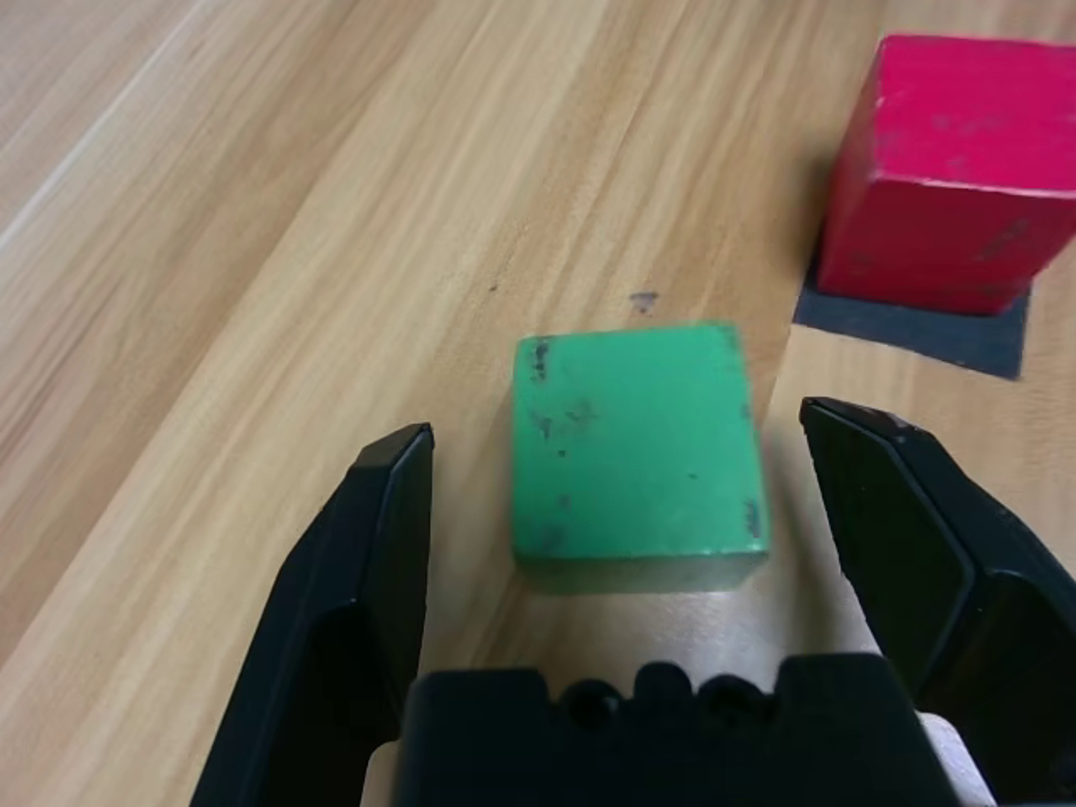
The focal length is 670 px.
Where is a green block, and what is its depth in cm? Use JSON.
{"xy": [634, 441], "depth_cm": 11.5}
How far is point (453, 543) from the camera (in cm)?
14.4
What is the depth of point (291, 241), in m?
0.181
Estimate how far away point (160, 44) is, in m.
0.217
